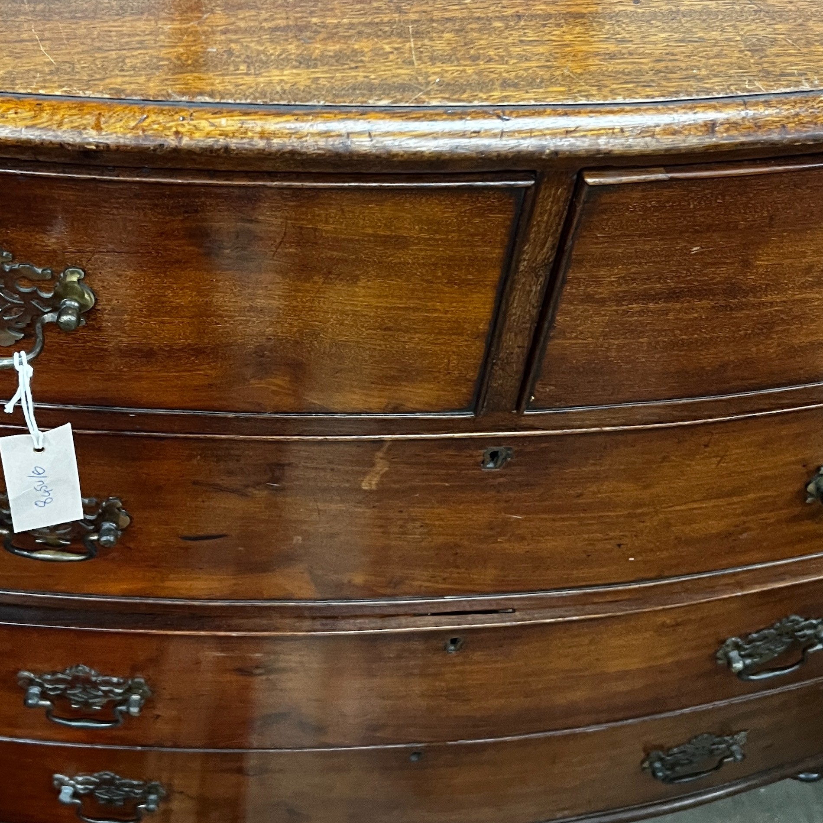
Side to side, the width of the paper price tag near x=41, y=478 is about 39 millimeters.
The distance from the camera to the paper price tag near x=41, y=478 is 978 millimeters.
